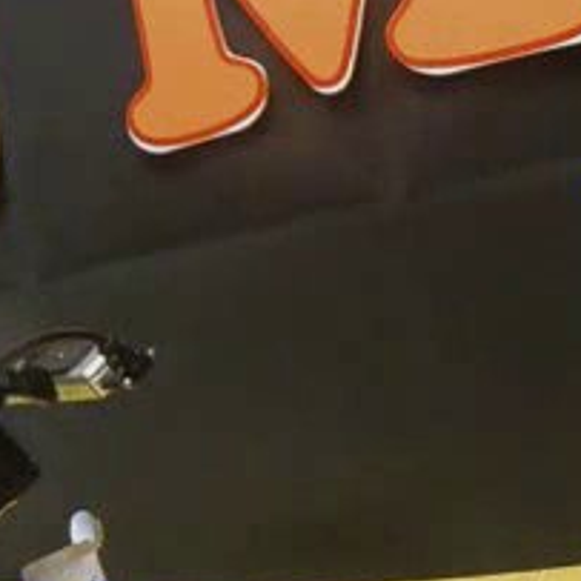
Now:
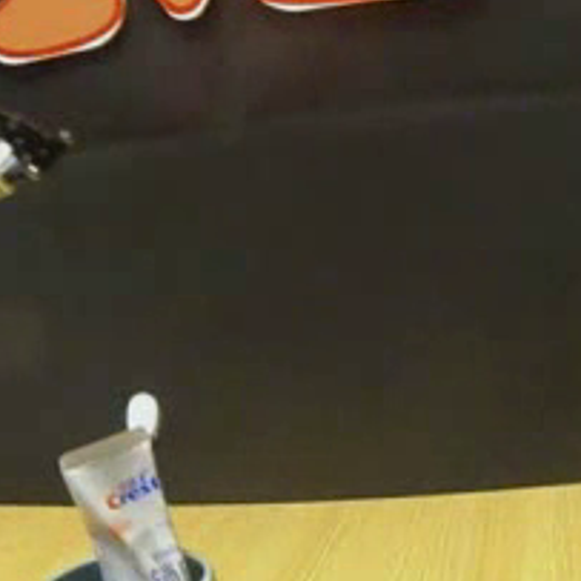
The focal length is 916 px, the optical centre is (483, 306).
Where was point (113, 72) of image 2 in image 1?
[264, 153]
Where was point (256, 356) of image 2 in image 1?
[442, 430]
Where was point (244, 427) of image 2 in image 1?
[430, 505]
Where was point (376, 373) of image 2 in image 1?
[567, 442]
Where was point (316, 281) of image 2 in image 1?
[497, 351]
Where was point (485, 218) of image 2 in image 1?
out of view
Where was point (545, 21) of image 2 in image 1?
out of view
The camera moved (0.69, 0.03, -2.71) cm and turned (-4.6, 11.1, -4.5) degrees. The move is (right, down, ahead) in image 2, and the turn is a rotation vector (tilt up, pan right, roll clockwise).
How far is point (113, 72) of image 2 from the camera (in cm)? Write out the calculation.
Match in image 1: (264, 153)
Lens distortion: too large to triangulate
Estimated depth ≈ 57.6 cm
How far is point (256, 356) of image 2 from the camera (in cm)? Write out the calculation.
Match in image 1: (442, 430)
Lens distortion: too large to triangulate
Estimated depth ≈ 63.8 cm
